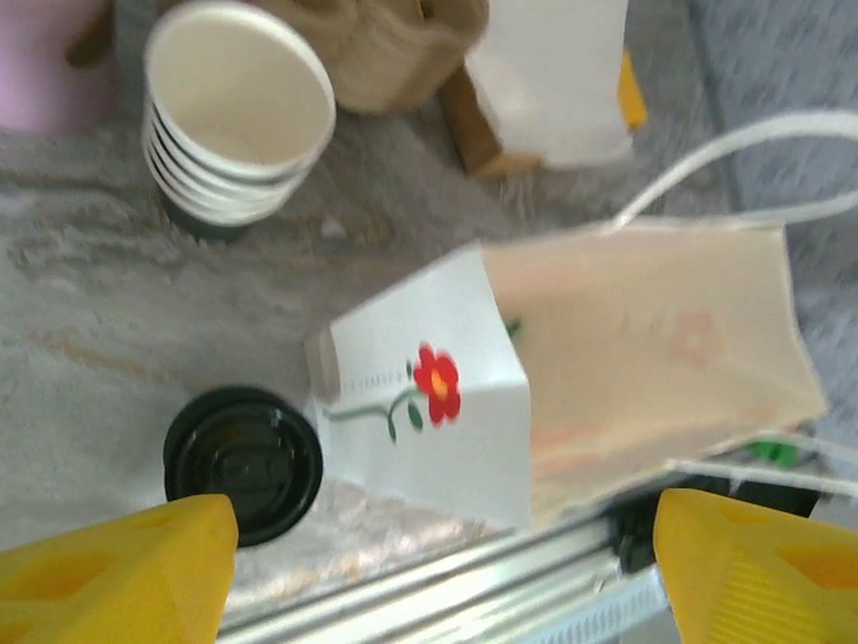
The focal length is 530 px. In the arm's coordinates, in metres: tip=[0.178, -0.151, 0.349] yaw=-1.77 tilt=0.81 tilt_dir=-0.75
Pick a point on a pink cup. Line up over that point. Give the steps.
Pink cup: pixel (58, 54)
Going straight down, the gripper lands at: (233, 462)
Offset right in the picture ≈ -0.117 m
Offset up in the picture ≈ 0.228 m
Picture right, in the arm's axes = (cos(yaw), sin(yaw)) = (cos(-1.77), sin(-1.77)) = (-0.198, -0.980)
Picture up, in the arm's axes = (-sin(yaw), cos(yaw)) = (0.980, -0.198)
Move = offset right × picture right + offset up × picture up = -0.117 × (-0.198, -0.980) + 0.228 × (0.980, -0.198) = (0.247, 0.070) m
Goal = tip + move = (0.178, -0.151) + (0.247, 0.070) = (0.425, -0.081) m
Distance to move = √(0.247² + 0.070²) = 0.257 m
Lined up before moving (within 0.02 m)? 0.257 ≥ 0.02, so no
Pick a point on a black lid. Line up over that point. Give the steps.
Black lid: pixel (239, 443)
Going straight down, the gripper lands at: (233, 462)
Offset right in the picture ≈ 0.003 m
Offset up in the picture ≈ 0.012 m
Picture right, in the arm's axes = (cos(yaw), sin(yaw)) = (cos(-1.77), sin(-1.77)) = (-0.198, -0.980)
Picture up, in the arm's axes = (-sin(yaw), cos(yaw)) = (0.980, -0.198)
Move = offset right × picture right + offset up × picture up = 0.003 × (-0.198, -0.980) + 0.012 × (0.980, -0.198) = (0.011, -0.005) m
Goal = tip + move = (0.178, -0.151) + (0.011, -0.005) = (0.189, -0.156) m
Distance to move = √(0.011² + (-0.005)²) = 0.012 m
Lined up before moving (within 0.02 m)? 0.012 < 0.02, so yes
